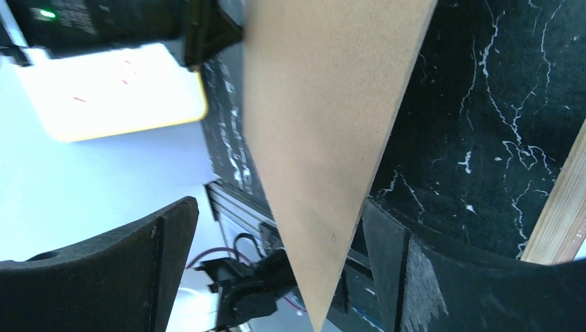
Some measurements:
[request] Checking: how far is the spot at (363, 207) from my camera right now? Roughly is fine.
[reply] around 15 cm
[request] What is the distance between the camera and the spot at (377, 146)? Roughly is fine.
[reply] around 13 cm
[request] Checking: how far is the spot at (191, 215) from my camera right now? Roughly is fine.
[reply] around 14 cm
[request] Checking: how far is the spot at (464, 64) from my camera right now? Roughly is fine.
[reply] around 19 cm
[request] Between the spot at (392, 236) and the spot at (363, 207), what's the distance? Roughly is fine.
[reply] around 4 cm
